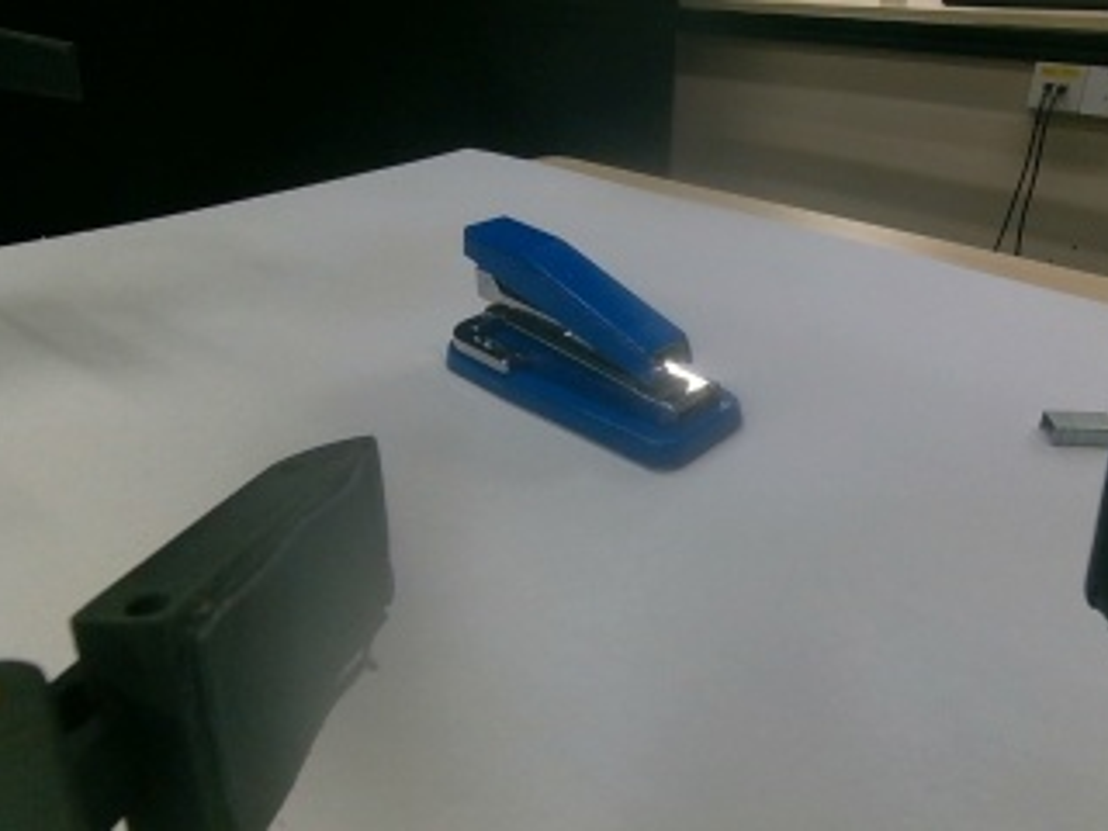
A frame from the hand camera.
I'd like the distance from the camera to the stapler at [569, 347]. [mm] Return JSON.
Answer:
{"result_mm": 298}
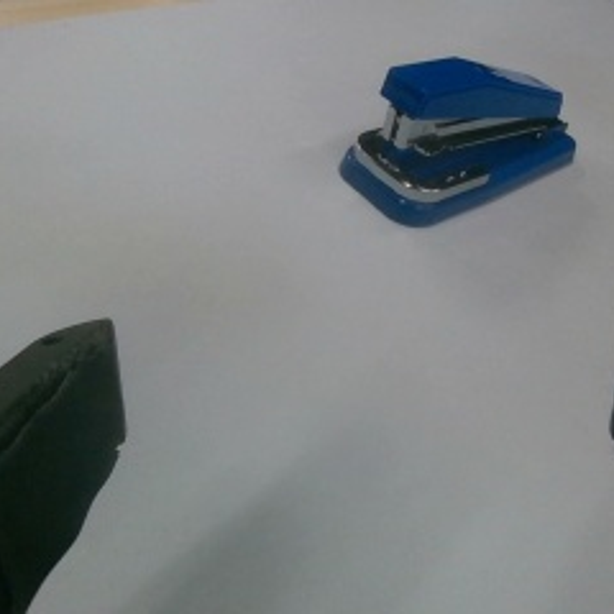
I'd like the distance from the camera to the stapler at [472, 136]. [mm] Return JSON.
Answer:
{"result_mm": 259}
